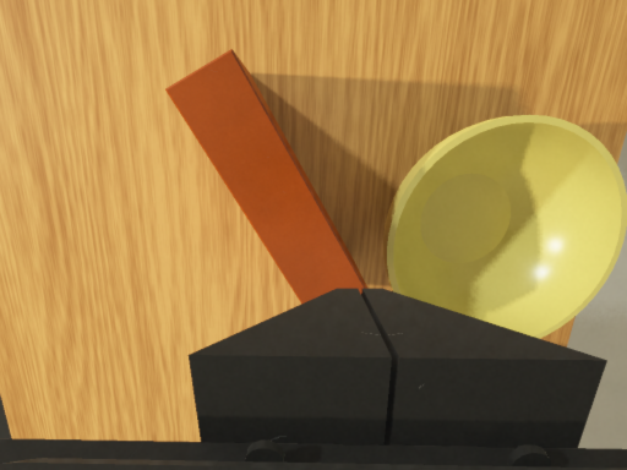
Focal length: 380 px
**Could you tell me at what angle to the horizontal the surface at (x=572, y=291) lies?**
81 degrees.

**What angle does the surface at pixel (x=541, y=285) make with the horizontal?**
60 degrees.

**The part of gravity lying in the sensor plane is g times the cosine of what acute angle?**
71 degrees.

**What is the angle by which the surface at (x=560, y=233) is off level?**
51 degrees.

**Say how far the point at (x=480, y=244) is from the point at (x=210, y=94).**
21 cm.

